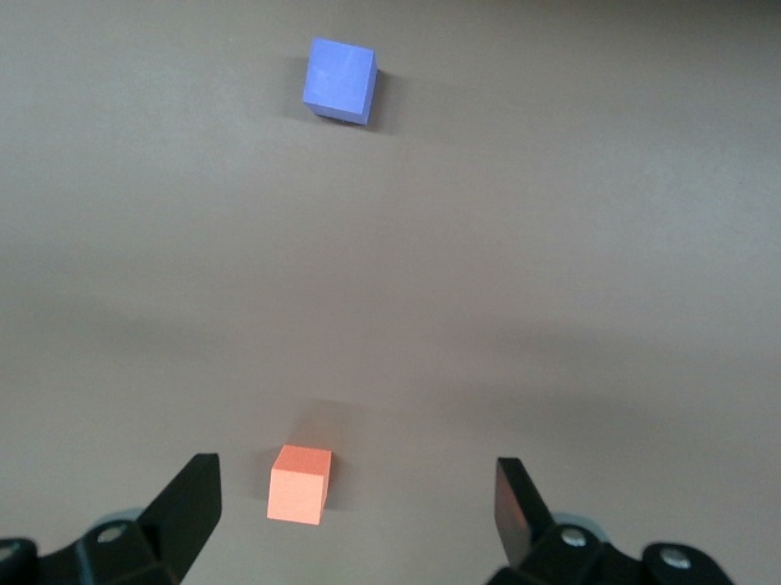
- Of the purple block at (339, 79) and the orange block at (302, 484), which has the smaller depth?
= purple block
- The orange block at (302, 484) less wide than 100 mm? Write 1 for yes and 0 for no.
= 1
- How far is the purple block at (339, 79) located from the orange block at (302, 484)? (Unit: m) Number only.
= 0.43
